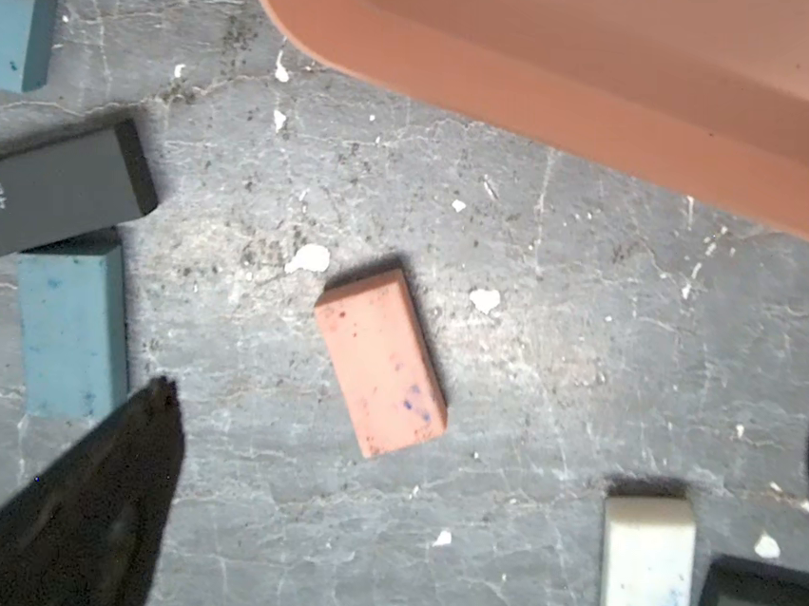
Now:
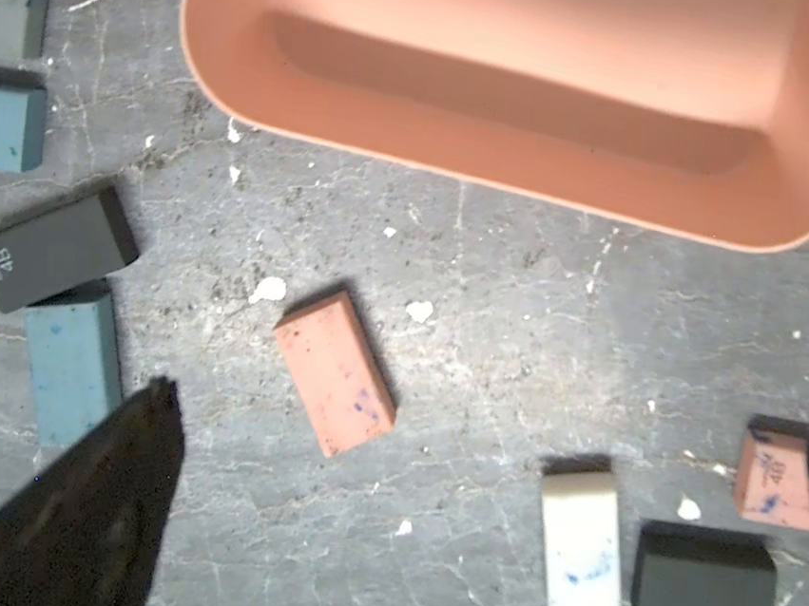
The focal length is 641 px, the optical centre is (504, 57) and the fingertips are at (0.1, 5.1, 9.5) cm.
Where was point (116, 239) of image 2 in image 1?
[133, 185]
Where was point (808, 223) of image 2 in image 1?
out of view
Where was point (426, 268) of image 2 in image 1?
[497, 251]
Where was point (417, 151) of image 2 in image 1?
[505, 114]
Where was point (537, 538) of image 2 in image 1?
[594, 563]
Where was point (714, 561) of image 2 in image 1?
out of view
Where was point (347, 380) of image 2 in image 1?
[397, 373]
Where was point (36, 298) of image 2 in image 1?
[32, 244]
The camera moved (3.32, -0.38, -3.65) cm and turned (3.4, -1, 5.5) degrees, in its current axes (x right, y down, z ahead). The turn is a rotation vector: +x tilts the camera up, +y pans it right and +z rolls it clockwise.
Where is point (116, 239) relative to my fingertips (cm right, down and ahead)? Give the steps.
Match in image 1: (133, 185)
Lens distortion: small
With the camera's turn undone = (133, 185) rotated by (-3.4, 1, -5.5) degrees = (158, 258)
Parallax in x = 158 - 116 = 42 px
Pixels from centre = 158 - 504 = -346 px
Depth = (focal length * move right - pixels from centre * move ahead) / parallax = (641 * 3.32 - (-346) * (-3.65)) / 42 = (2128.12 - 1262.9) / 42 = 865.22 / 42 = 20.6 cm
Right of the camera ≈ -12.4 cm
Down from the camera ≈ 5.5 cm
Offset = (right, down, depth) - fingertips = (-12.4, 5.5, 20.6) - (0.1, 5.1, 9.5) = (-12.5, 0.4, 11.1) cm
Between the fingers? no
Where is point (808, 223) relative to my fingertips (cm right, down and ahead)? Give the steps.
Match in image 1: out of view, so can't triangulate
Estimated depth ≈ 17.6 cm
Right of the camera ≈ 8.4 cm
Down from the camera ≈ 4.3 cm
Offset = (right, down, depth) - fingertips = (8.4, 4.3, 17.6) - (0.1, 5.1, 9.5) = (8.3, -0.8, 8.1) cm
Between the fingers? no
